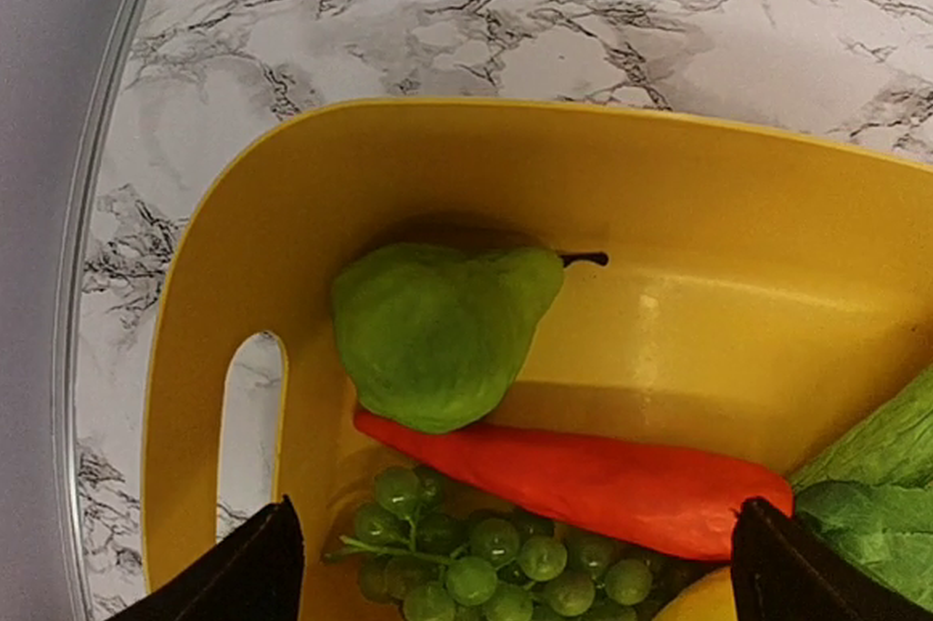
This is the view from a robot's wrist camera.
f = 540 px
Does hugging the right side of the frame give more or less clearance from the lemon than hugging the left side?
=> Less
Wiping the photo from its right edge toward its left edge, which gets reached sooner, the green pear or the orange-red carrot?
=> The orange-red carrot
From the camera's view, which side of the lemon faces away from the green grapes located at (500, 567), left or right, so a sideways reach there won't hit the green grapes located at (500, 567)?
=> Right
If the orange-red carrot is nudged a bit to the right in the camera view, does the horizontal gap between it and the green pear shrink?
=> No
